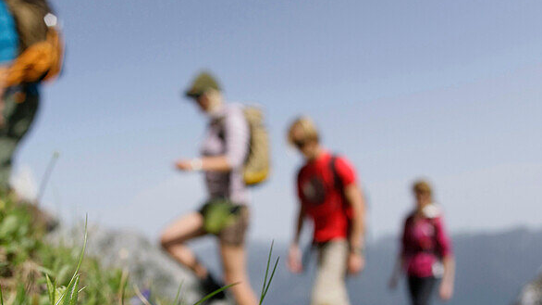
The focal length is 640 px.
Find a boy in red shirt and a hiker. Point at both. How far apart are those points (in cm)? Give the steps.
Boy in red shirt: pixel (330, 224), depth ~ 399.0 cm
Hiker: pixel (220, 198), depth ~ 377.9 cm
Difference across the image ~ 70.8 cm
Depth difference = 399.0 - 377.9 = 21.1 cm
Distance = sqrt(difference across the image**2 + depth difference**2) = sqrt(70.8**2 + 21.1**2) = 73.9 cm
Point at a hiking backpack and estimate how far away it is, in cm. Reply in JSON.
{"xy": [33, 33], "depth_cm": 364.8}
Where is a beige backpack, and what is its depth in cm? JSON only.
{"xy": [255, 147], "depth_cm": 384.7}
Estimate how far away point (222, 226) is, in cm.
377.4
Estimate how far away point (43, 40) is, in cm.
366.9
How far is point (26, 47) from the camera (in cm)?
365.0
